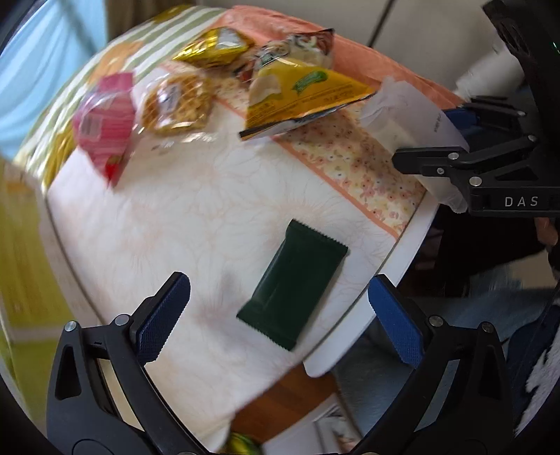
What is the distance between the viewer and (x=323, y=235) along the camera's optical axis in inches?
7.29

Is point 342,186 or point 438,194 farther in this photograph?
point 342,186

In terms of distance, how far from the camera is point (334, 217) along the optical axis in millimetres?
203

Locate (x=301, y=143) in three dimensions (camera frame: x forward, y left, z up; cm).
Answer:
(22.1, -2.2, 7.7)

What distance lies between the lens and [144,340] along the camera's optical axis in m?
0.061

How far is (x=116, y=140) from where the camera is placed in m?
0.176

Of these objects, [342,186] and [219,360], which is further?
[342,186]

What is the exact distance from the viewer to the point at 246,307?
0.168 meters

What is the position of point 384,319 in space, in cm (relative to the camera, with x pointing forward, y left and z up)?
(9.1, -5.3, -5.2)

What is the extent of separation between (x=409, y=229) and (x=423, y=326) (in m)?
0.141

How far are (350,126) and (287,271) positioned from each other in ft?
0.561

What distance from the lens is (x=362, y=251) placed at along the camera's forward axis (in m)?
0.192

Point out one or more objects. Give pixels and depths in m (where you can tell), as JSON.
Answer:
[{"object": "white packet", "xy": [402, 108]}, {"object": "white floral table", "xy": [168, 217], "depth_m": 0.198}, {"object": "dark green snack packet", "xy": [300, 265], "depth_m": 0.177}]

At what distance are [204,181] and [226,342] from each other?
0.159 metres

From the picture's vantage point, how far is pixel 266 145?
222 mm

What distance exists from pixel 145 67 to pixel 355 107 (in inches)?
28.94

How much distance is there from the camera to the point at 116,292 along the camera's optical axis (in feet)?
0.565
